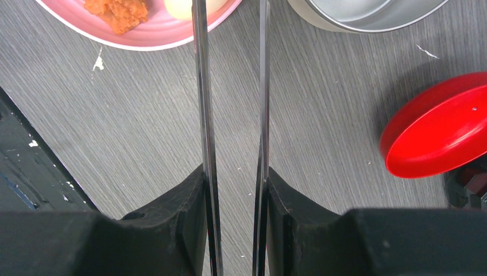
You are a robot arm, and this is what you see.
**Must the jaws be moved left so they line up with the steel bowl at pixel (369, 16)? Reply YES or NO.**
NO

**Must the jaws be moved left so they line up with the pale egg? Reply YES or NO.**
YES

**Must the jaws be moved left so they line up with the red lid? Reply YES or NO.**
NO

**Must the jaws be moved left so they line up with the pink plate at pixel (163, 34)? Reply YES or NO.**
YES

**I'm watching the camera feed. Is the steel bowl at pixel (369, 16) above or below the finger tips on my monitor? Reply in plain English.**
In the photo, the steel bowl at pixel (369, 16) is above the finger tips.

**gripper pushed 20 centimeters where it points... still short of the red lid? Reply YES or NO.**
NO

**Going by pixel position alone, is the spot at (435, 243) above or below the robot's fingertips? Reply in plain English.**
In the photo, the spot at (435, 243) is below the robot's fingertips.

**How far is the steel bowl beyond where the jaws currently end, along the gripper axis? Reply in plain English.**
The approach-axis offset between the TCP and the steel bowl is 11.9 centimeters.

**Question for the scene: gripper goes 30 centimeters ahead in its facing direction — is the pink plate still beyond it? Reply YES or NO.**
NO

